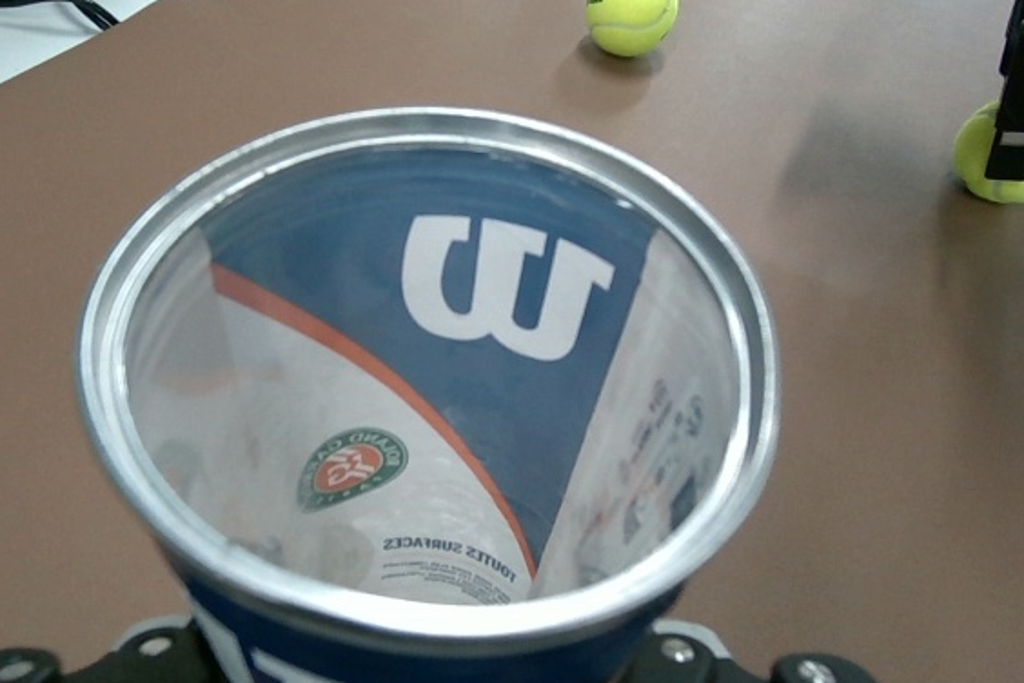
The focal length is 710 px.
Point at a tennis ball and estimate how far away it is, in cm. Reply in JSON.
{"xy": [632, 8], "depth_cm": 48.4}
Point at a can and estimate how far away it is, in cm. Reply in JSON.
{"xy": [429, 371], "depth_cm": 15.2}
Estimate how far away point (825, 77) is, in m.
0.526
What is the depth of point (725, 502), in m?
0.081
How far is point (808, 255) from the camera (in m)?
0.396
